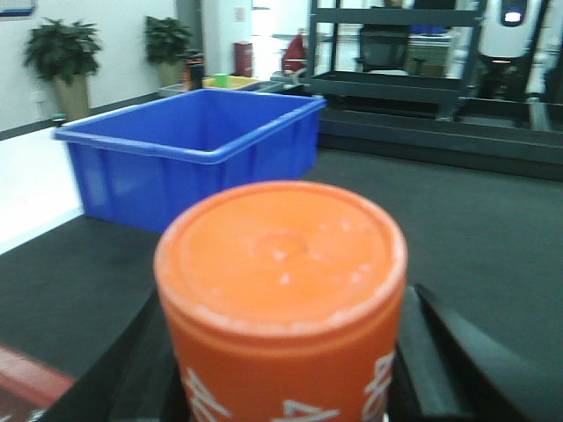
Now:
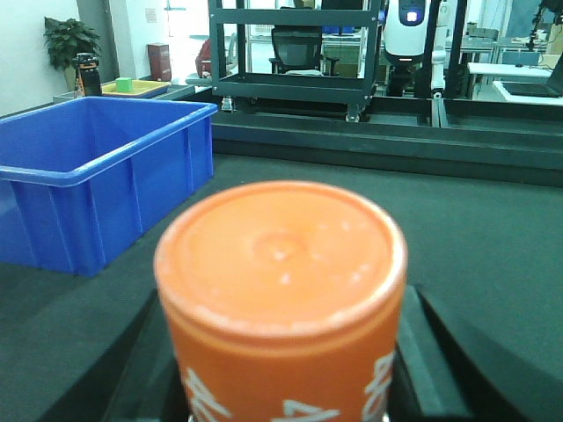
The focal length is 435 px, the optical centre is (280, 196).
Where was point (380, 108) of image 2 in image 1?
[472, 110]
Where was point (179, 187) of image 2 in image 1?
[286, 175]
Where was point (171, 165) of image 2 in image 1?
[281, 153]
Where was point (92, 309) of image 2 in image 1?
hidden
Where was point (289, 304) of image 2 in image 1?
moved
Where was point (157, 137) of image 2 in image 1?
[275, 126]
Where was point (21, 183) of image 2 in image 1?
[169, 159]
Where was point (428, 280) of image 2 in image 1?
[539, 278]
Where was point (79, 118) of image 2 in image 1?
[197, 108]
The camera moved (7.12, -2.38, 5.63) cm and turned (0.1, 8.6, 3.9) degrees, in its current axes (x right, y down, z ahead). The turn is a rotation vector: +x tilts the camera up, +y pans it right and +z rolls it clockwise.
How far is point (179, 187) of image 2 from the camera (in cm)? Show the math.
Same point in image 1: (286, 175)
Lens distortion: small
With the camera's turn undone = (286, 175) rotated by (-0.1, -8.6, -3.9) degrees = (219, 177)
Disparity in x = 219 - 179 = 40 px
Pixels from centre = 219 - 280 = -61 px
Depth = (focal length · move right - pixels from centre · move ahead) / disparity = (435 · 7.12 - (-61) · 5.63) / 40 = (3097.2 - (-343.43)) / 40 = 3440.63 / 40 = 86.0 cm
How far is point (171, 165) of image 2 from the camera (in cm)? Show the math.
Same point in image 1: (281, 153)
Lens distortion: small
With the camera's turn undone = (281, 153) rotated by (-0.1, -8.6, -3.9) degrees = (212, 156)
Disparity in x = 212 - 171 = 41 px
Pixels from centre = 212 - 280 = -68 px
Depth = (focal length · move right - pixels from centre · move ahead) / disparity = (435 · 7.12 - (-68) · 5.63) / 41 = (3097.2 - (-382.84)) / 41 = 3480.04 / 41 = 84.9 cm
